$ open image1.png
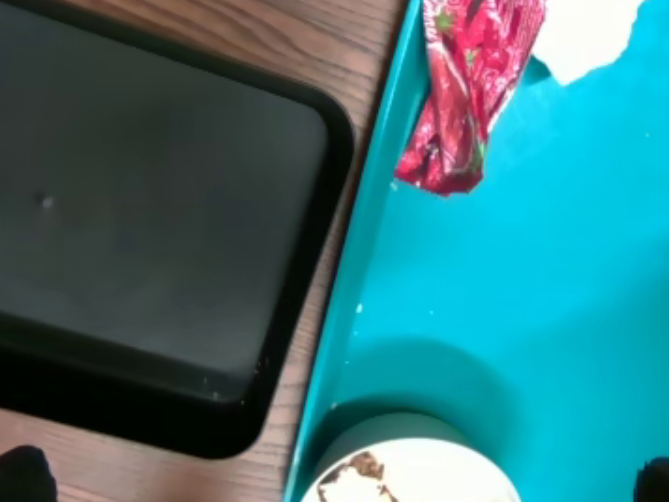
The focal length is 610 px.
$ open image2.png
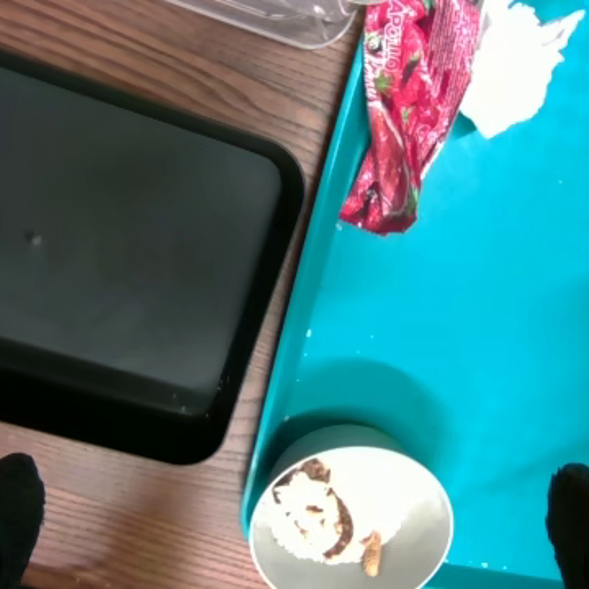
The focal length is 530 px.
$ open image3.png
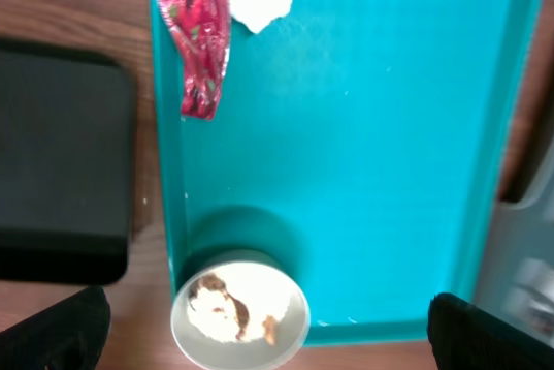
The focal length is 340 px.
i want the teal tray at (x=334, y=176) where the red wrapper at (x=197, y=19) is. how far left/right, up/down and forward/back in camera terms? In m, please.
Left: 0.111 m, up: 0.108 m, back: 0.075 m.

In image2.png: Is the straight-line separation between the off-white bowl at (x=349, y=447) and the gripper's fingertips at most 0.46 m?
Yes.

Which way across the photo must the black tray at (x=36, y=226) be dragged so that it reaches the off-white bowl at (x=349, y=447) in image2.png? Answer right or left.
Right.

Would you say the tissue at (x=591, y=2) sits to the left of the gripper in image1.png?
No.

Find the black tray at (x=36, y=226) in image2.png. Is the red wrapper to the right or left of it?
Right.

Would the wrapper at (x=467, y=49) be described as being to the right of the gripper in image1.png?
Yes.

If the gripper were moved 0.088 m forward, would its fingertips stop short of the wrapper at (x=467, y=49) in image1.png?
Yes.

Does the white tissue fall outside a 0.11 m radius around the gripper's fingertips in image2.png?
Yes.

